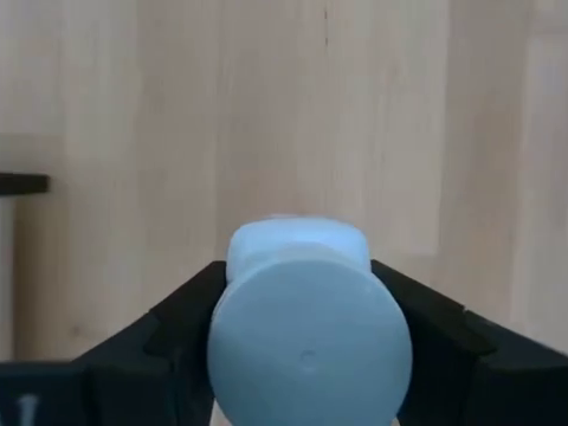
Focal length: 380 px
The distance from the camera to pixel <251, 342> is 7.0 cm.
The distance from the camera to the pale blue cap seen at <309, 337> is 7.1 cm.
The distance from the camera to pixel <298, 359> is 7.0 cm.
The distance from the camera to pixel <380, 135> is 24.2 cm.
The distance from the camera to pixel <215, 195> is 24.0 cm.
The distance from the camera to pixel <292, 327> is 7.0 cm.
